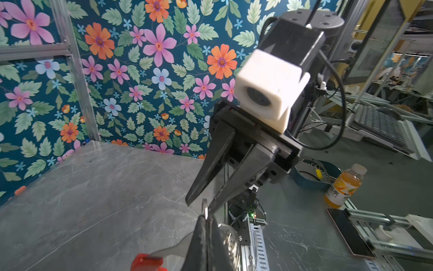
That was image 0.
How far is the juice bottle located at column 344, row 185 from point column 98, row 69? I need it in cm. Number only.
113.1

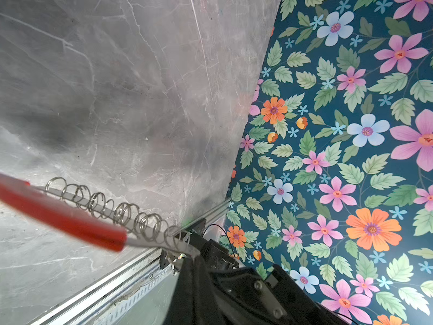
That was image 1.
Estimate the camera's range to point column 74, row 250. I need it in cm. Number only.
23.1

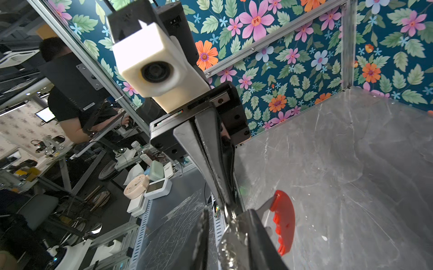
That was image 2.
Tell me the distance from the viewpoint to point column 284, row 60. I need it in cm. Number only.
72.1

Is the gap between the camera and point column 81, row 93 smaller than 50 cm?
no

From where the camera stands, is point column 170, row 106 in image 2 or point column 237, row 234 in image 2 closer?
point column 237, row 234 in image 2

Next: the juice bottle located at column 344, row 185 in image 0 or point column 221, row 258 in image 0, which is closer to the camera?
point column 221, row 258 in image 0

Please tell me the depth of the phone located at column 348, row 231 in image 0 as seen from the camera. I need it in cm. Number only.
56.7

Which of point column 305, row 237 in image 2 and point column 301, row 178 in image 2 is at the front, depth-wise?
point column 305, row 237 in image 2

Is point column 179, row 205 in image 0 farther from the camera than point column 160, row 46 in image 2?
yes

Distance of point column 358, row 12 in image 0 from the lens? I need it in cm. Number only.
48.1

